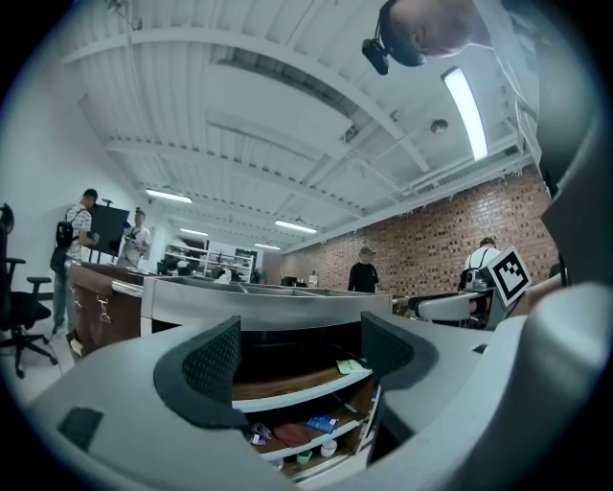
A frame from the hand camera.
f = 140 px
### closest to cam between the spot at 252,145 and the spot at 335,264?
the spot at 252,145

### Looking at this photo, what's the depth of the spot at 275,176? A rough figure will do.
around 253 centimetres

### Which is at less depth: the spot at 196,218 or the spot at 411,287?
the spot at 411,287

